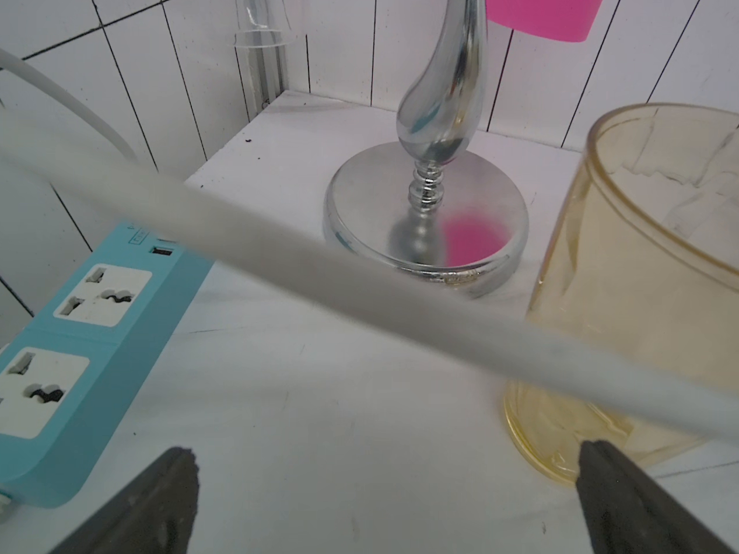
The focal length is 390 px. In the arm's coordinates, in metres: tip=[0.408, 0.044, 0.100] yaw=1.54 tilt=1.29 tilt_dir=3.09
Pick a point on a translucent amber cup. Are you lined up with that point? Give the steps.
Translucent amber cup: at (703, 311)
Going straight down, the gripper lands at: (359, 545)
Error right in the picture ≈ 0.066 m
Error up in the picture ≈ 0.014 m
Picture right, in the arm's axes = (cos(yaw), sin(yaw)) = (cos(1.54), sin(1.54)) = (0.031, 1.000)
Picture up, in the arm's axes = (-sin(yaw), cos(yaw)) = (-1.000, 0.031)
Move = error right × picture right + error up × picture up = 0.066 × (0.031, 1.000) + 0.014 × (-1.000, 0.031) = (-0.012, 0.066) m
New position = tip + move = (0.408, 0.044) + (-0.012, 0.066) = (0.396, 0.110) m
Length of the move = √((-0.012)² + 0.066²) = 0.067 m
Lined up (within 0.02 m)? 0.067 ≥ 0.02, so no
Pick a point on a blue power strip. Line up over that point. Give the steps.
Blue power strip: at (49, 371)
Going straight down, the gripper lands at: (359, 545)
Error right in the picture ≈ -0.135 m
Error up in the picture ≈ 0.051 m
Picture right, in the arm's axes = (cos(yaw), sin(yaw)) = (cos(1.54), sin(1.54)) = (0.031, 1.000)
Picture up, in the arm's axes = (-sin(yaw), cos(yaw)) = (-1.000, 0.031)
Move = error right × picture right + error up × picture up = -0.135 × (0.031, 1.000) + 0.051 × (-1.000, 0.031) = (-0.055, -0.133) m
New position = tip + move = (0.408, 0.044) + (-0.055, -0.133) = (0.353, -0.089) m
Length of the move = √((-0.055)² + (-0.133)²) = 0.144 m
Lined up to begin with (within 0.02 m)? 0.144 ≥ 0.02, so no
